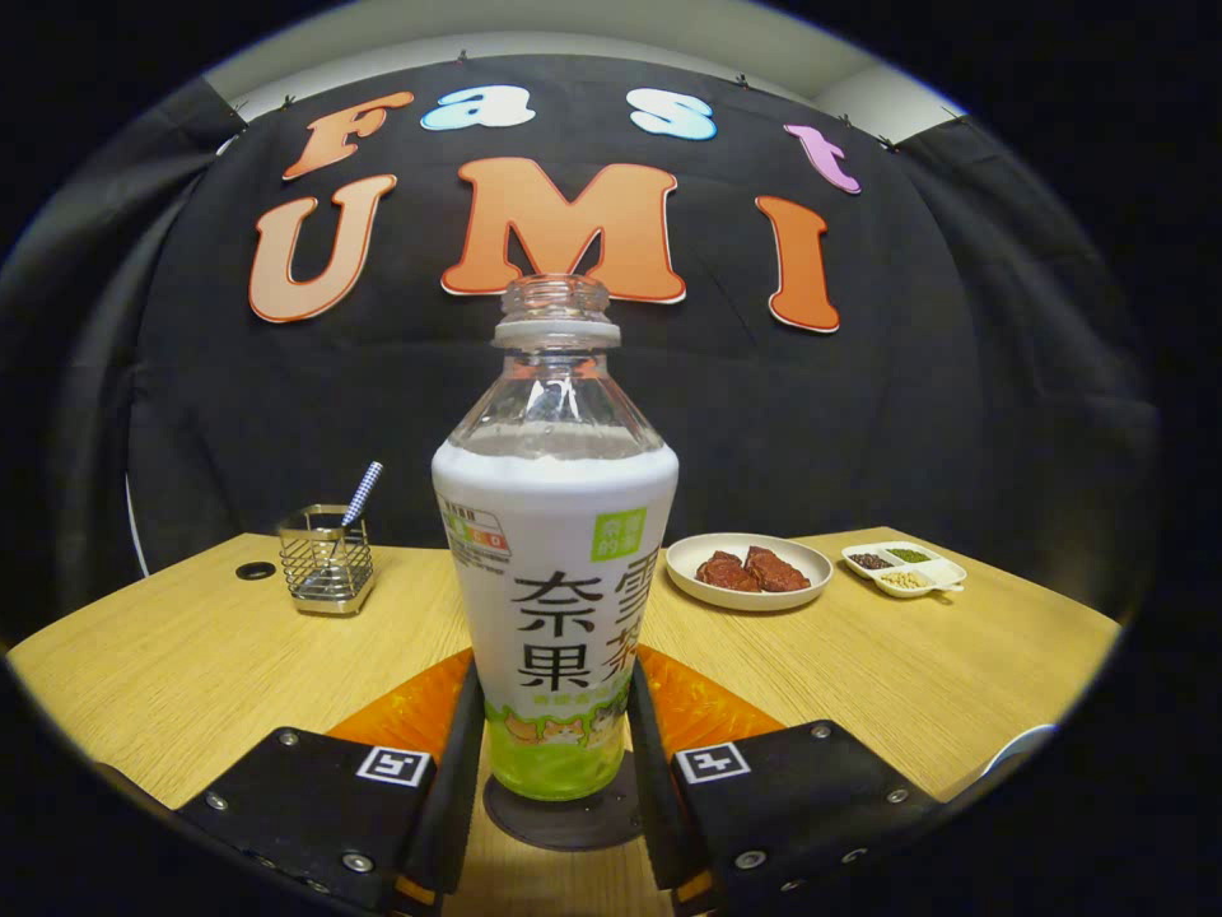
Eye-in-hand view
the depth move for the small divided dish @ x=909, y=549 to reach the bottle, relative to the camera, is closer
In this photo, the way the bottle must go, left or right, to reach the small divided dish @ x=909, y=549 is right.
